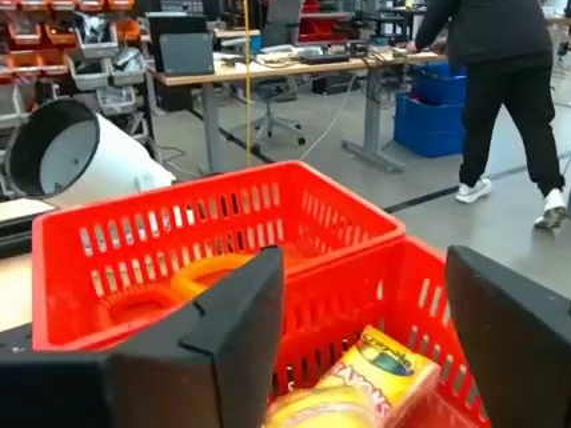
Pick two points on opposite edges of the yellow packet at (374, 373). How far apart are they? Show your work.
Actual size ≈ 3.3 cm
Edges: (343, 356), (418, 399)
Apparent size = √((418 - 343)² + (399 - 356)²) = 86 px
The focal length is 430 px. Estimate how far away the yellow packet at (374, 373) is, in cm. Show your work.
Depth = focal length · actual size / apparent size = 430 · 3.3 / 86 = 16.5 cm
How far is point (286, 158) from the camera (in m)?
3.316
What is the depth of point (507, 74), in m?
2.121
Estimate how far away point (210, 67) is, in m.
2.125
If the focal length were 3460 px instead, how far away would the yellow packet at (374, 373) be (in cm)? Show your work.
Depth = focal length · actual size / apparent size = 3460 · 3.3 / 86 = 132.8 cm
